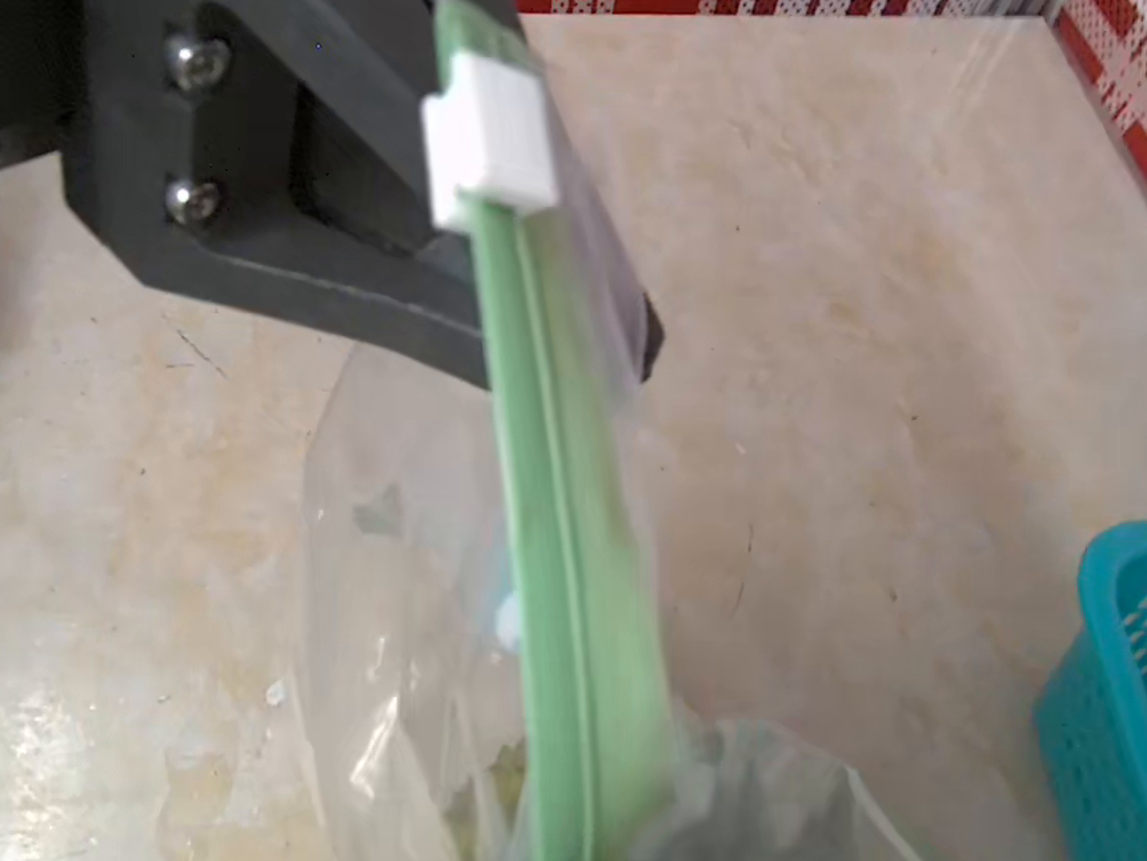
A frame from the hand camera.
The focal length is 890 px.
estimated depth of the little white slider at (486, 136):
9.1 cm
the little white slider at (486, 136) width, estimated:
1.3 cm
